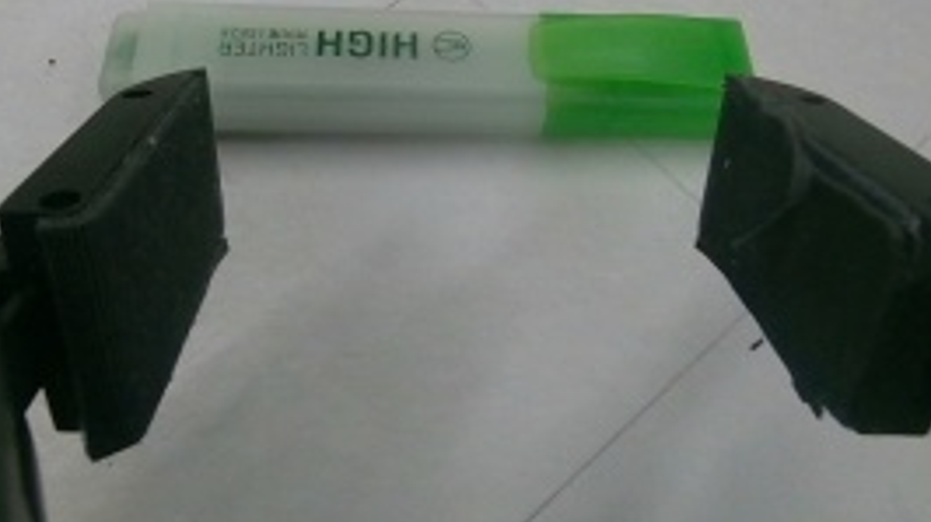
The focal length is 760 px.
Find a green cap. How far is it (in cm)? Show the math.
Location: (631, 68)
Edges: (640, 15), (640, 134)
Size in pixels = 134 - 15 = 119 px
Actual size ≈ 2.3 cm
Depth = focal length · actual size / size in pixels = 760 · 2.3 / 119 = 14.7 cm
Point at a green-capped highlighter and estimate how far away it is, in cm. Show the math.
Location: (390, 71)
Edges: (425, 132), (428, 13)
Size in pixels = √((428 - 425)² + (132 - 13)²) = 119 px
Actual size ≈ 2.3 cm
Depth = focal length · actual size / size in pixels = 760 · 2.3 / 119 = 14.7 cm
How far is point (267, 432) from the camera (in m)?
0.120
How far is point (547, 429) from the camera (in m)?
0.122
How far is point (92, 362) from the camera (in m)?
0.078
